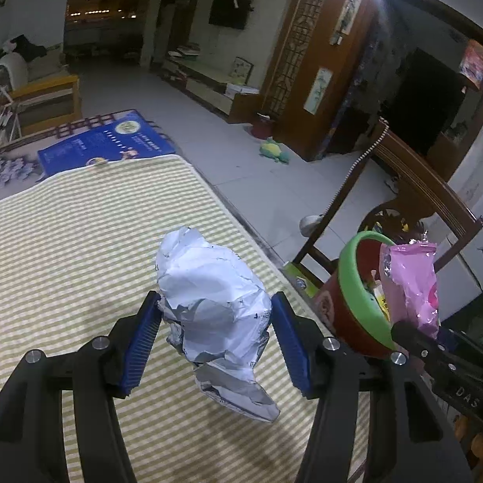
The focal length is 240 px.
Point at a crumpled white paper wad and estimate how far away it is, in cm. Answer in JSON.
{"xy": [216, 307], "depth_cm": 9.7}
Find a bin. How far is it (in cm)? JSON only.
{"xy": [353, 279], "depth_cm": 28.1}
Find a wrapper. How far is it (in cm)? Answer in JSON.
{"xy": [412, 283], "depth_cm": 13.0}
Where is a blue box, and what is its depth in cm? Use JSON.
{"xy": [107, 142], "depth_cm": 43.4}
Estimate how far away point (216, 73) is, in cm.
251.0
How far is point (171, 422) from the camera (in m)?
0.186
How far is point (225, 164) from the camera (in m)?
1.823
